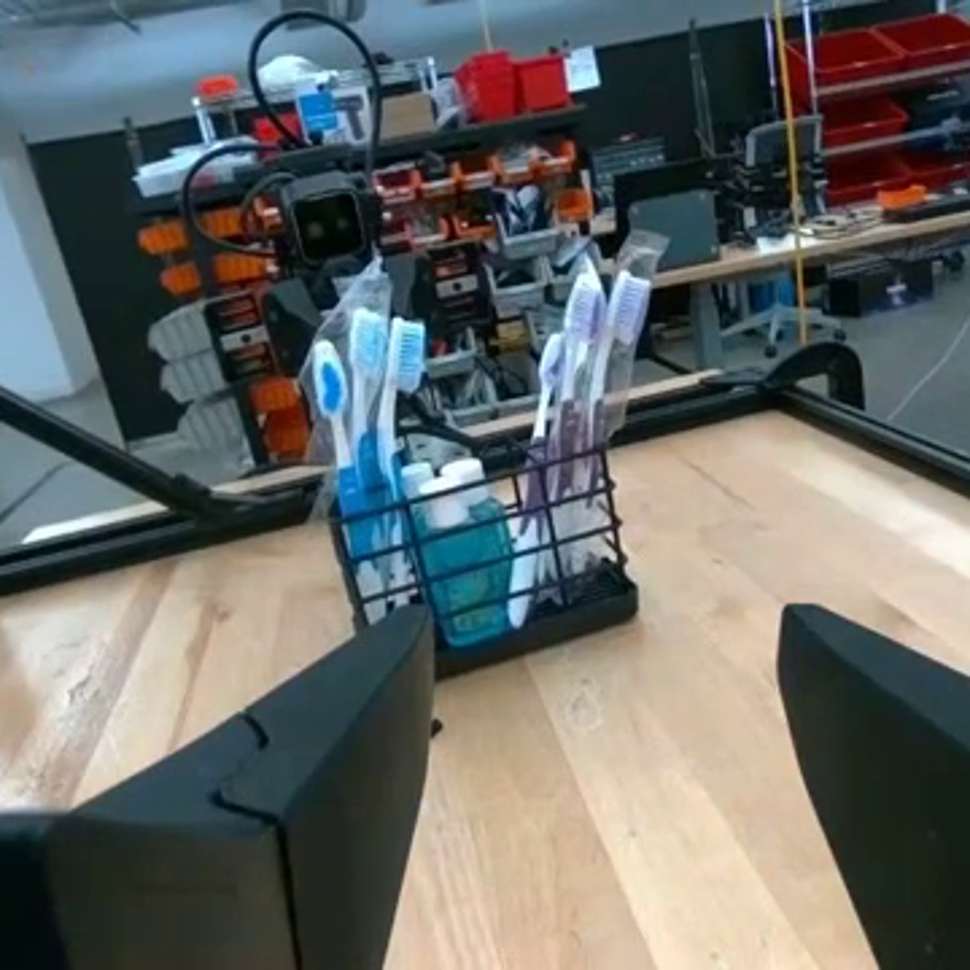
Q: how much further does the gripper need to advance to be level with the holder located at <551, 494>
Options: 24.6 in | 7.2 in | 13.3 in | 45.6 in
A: 13.3 in
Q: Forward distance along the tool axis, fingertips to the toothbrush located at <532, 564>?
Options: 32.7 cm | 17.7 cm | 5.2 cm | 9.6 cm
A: 32.7 cm
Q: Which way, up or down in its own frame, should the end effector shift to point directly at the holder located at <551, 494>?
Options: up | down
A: down
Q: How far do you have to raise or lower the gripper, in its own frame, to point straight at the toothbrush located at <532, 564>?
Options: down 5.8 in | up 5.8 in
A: down 5.8 in
